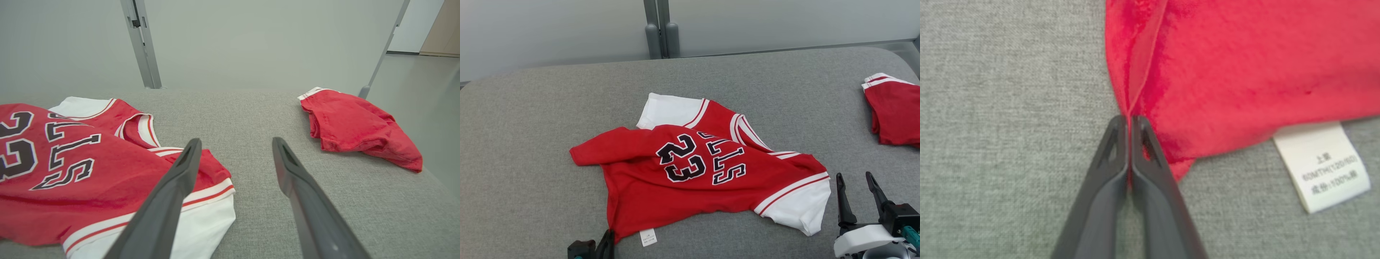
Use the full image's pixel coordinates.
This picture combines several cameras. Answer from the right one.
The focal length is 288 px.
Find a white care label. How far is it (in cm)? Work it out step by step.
Pixel: (1322, 166)
Edge pixels: (1305, 124), (1341, 202)
Size in the image = sqrt((1341 - 1305)^2 + (202 - 124)^2) = 86 px
True size ≈ 2.9 cm
Distance from the camera = focal length * true size / size in the image = 288 * 2.9 / 86 = 9.7 cm
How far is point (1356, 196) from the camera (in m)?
0.099
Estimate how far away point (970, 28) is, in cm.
11.9
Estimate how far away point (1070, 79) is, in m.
0.111
